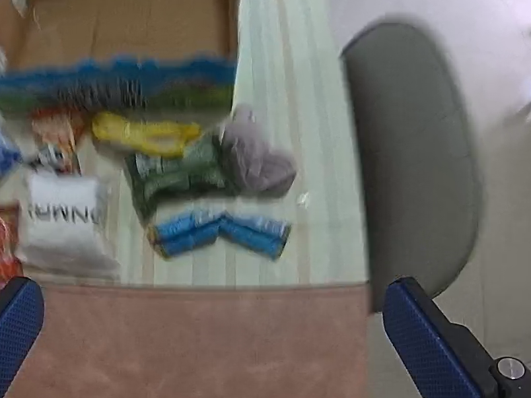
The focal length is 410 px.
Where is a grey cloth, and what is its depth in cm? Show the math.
Position in the image: (259, 158)
Edges: (222, 126), (283, 196)
Apparent size = √((283 - 222)² + (196 - 126)²) = 93 px
Real size ≈ 12.3 cm
Distance = focal length × real size / apparent size = 410 × 12.3 / 93 = 54.2 cm
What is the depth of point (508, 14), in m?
1.544
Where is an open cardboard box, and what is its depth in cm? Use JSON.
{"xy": [117, 26], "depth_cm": 62.6}
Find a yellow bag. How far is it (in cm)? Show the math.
Position in the image: (144, 131)
Edges: (90, 129), (195, 143)
Apparent size = √((195 - 90)² + (143 - 129)²) = 106 px
Real size ≈ 14.5 cm
Distance = focal length × real size / apparent size = 410 × 14.5 / 106 = 56.1 cm
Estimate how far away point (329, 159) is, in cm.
54.4
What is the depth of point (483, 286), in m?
1.100
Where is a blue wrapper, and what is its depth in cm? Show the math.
Position in the image: (228, 230)
Edges: (152, 233), (288, 236)
Apparent size = √((288 - 152)² + (236 - 233)²) = 136 px
Real size ≈ 17.0 cm
Distance = focal length × real size / apparent size = 410 × 17.0 / 136 = 51.2 cm
